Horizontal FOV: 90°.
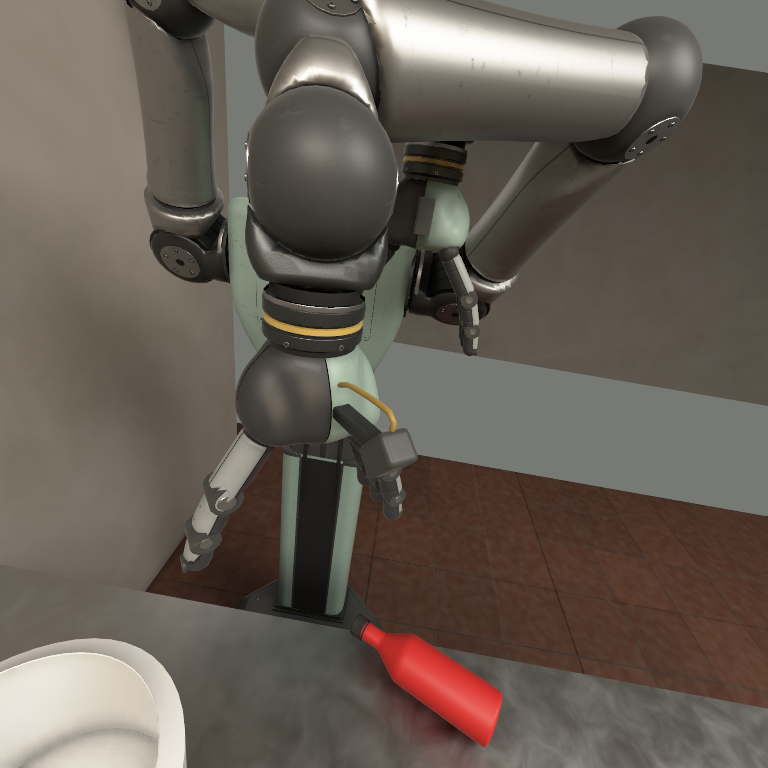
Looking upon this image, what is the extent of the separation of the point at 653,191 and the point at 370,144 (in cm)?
480.0

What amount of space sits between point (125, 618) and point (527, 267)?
4.378 m

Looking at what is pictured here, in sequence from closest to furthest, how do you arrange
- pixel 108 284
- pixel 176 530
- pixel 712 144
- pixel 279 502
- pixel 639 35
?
pixel 639 35 → pixel 108 284 → pixel 176 530 → pixel 279 502 → pixel 712 144

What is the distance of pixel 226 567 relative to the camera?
1.698 metres

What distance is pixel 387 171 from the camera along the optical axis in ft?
0.579

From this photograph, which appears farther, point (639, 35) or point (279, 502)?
point (279, 502)

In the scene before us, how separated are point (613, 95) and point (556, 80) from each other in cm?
6.3

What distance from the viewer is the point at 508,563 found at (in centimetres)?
194.1

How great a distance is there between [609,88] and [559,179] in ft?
0.372

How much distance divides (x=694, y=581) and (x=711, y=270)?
11.449ft

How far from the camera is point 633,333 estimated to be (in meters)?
4.347

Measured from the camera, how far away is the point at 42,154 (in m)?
0.842

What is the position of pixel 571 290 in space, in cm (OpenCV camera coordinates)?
(208.0, -103.7, 420.9)

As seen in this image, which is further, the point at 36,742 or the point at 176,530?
the point at 176,530

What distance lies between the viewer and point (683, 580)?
2006mm

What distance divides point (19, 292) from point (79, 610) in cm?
69.1

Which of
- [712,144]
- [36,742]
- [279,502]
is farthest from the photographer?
[712,144]

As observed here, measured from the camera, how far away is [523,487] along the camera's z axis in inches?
98.70

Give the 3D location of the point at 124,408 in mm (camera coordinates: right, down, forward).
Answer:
(-852, 80, 1245)

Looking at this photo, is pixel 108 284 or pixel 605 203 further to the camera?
pixel 605 203

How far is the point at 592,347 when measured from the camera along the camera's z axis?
14.636 feet

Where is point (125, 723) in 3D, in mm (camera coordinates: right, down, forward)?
(-338, 443, 495)

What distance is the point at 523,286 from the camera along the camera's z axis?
4.239m
